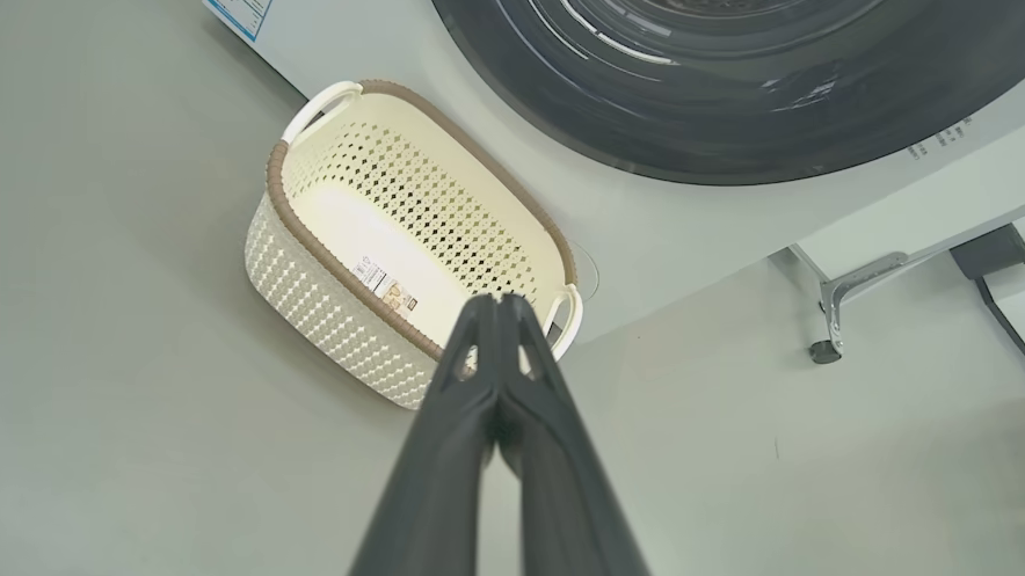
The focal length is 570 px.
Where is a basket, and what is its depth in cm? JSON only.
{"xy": [401, 228], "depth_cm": 63.5}
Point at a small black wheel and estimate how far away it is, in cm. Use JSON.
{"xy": [824, 354], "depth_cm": 118.9}
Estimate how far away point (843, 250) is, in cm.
123.4
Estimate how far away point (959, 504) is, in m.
1.347
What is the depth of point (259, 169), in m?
0.574
